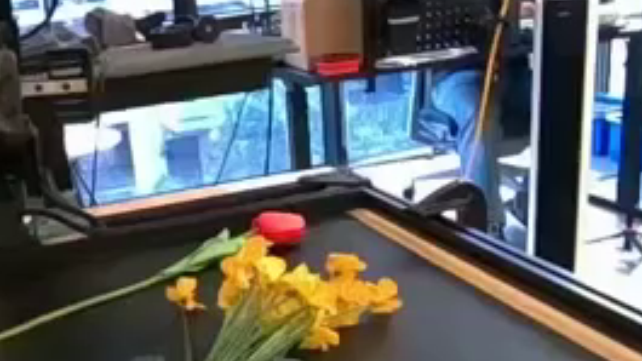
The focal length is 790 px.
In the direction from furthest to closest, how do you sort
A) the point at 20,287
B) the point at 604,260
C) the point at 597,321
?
the point at 604,260
the point at 20,287
the point at 597,321

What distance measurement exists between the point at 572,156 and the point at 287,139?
116.6 cm

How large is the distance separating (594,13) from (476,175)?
0.726 metres

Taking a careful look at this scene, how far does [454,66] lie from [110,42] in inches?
67.32

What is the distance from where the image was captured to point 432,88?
3.525 metres

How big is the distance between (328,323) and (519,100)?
258.0cm

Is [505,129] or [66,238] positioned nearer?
[66,238]

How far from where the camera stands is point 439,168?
346.5 cm

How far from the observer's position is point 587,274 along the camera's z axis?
2.936 meters

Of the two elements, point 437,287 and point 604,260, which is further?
point 604,260

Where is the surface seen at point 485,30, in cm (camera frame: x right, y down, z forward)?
(49.4, -46.3, 269.9)

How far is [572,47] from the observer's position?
8.482 ft

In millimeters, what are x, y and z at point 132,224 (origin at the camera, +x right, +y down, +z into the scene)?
(-199, 45, 810)

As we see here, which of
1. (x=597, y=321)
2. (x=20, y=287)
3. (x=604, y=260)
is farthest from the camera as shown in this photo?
(x=604, y=260)

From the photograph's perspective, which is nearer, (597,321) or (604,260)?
(597,321)

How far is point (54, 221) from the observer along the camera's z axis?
0.783m

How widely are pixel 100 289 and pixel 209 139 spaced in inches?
108.15

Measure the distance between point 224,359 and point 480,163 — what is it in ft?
8.633

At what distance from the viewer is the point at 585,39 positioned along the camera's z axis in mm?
2576

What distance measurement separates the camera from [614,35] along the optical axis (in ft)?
9.946

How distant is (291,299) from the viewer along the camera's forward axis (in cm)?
54.7

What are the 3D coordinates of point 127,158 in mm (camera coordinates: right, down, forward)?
(-810, -93, 3233)

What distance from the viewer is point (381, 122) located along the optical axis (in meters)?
3.681
